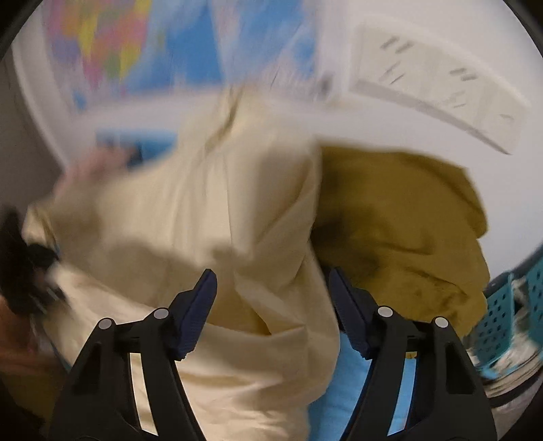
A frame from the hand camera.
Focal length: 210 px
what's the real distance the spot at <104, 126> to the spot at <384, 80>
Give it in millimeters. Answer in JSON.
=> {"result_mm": 650}
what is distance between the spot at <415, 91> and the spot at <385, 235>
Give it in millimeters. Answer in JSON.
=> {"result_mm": 163}
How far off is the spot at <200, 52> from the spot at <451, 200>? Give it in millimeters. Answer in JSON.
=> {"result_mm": 382}
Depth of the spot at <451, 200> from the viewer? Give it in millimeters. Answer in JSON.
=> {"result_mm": 195}
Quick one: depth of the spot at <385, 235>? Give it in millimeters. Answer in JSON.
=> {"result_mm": 177}
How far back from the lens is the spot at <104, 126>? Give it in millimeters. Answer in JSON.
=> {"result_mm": 407}
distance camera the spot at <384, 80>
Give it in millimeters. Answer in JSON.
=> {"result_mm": 163}
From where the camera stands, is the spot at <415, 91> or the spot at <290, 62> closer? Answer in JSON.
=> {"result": "spot at <415, 91>"}
